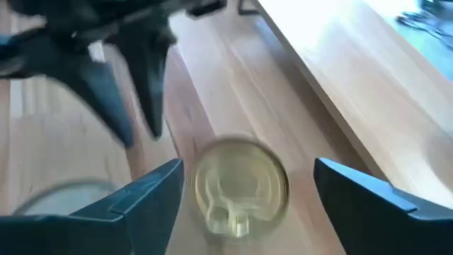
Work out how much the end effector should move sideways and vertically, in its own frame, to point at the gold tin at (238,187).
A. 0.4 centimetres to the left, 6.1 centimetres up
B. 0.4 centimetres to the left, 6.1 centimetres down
B
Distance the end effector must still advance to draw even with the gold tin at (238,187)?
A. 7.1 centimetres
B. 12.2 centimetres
A
